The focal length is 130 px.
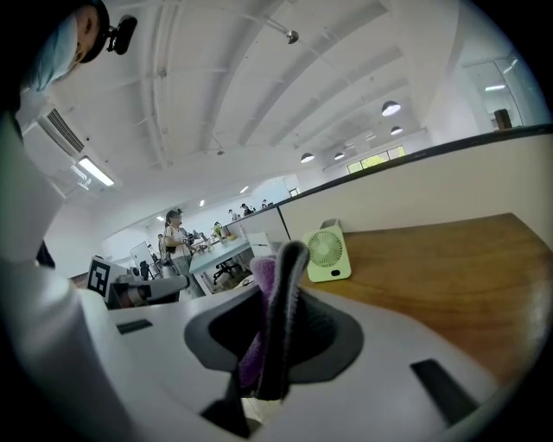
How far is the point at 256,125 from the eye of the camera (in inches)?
134.62

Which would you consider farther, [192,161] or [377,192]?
[192,161]

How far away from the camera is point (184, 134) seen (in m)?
2.570

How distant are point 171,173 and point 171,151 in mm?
724

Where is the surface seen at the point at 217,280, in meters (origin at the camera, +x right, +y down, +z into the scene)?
(-1.282, 1.276, 2.442)

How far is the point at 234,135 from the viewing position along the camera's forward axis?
140.07 inches

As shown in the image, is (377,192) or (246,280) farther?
(246,280)

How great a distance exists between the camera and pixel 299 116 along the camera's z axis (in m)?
3.626

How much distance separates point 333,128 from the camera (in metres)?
4.366

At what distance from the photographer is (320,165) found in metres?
6.087

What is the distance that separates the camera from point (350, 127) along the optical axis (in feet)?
14.384

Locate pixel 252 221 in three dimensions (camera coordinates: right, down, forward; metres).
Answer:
(-0.294, 0.013, 1.474)

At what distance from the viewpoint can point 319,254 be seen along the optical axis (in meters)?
0.394

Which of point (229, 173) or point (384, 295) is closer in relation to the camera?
point (384, 295)

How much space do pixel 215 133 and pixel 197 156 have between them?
104.4 cm

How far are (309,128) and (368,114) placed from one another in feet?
7.904

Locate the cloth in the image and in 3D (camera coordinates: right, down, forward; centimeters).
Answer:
(257, 274), at (-1.6, 4.2, 9.7)
